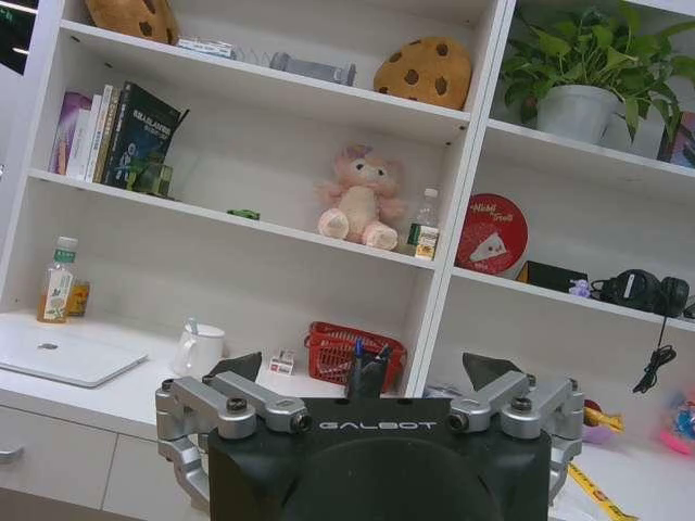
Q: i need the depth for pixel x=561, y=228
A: about 1199 mm
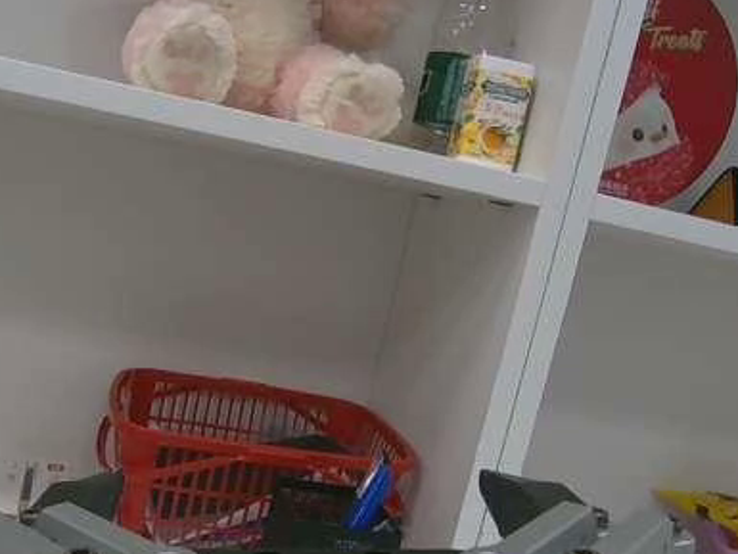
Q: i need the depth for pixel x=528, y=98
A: about 555 mm
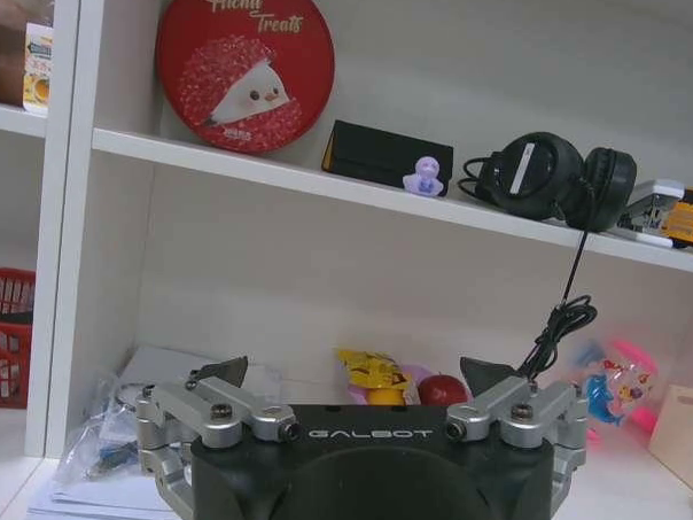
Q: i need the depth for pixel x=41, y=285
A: about 415 mm
